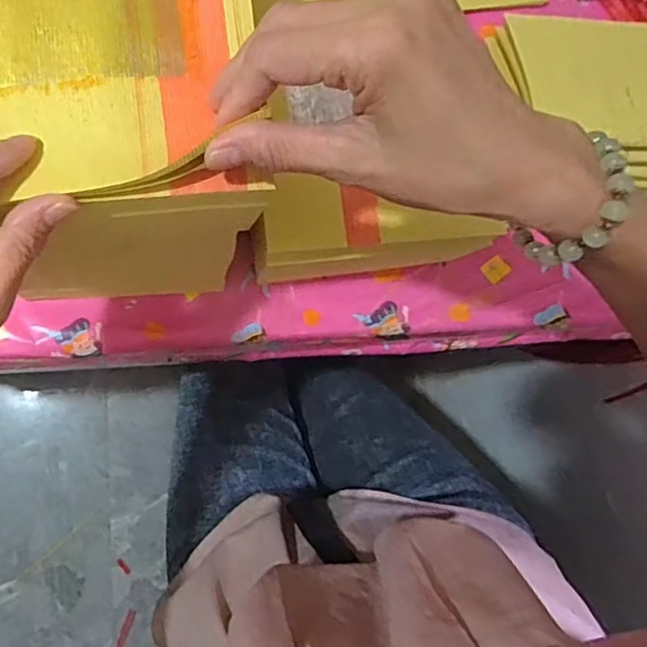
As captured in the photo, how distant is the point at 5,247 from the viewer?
0.722ft

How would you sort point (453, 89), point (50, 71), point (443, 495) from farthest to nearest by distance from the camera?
point (443, 495) → point (50, 71) → point (453, 89)

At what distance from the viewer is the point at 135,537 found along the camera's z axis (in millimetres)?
1149

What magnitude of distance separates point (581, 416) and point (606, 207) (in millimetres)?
658

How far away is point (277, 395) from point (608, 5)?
49.7cm

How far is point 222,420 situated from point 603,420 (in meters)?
0.460

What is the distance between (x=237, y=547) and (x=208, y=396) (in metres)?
0.176

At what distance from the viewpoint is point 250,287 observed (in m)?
0.493

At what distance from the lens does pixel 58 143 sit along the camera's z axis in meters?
0.239

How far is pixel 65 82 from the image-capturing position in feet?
0.804

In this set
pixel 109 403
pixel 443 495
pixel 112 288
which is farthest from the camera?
pixel 109 403

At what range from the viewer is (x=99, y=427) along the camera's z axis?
116.6 centimetres

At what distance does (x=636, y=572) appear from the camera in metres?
0.843

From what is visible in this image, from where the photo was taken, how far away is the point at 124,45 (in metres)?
0.255

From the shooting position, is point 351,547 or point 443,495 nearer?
point 351,547

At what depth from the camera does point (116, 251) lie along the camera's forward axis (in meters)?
0.435

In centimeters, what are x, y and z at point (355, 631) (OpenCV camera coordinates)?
(1.1, 16.6, 36.5)

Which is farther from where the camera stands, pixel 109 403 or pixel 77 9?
pixel 109 403

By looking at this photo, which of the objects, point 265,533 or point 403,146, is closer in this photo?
point 403,146

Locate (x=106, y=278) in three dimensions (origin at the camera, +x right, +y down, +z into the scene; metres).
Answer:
(-0.171, -0.035, 0.447)

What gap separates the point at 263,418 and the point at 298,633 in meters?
0.355

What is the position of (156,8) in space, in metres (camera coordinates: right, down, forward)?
(-0.078, -0.148, 0.263)

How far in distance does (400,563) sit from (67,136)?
289 mm
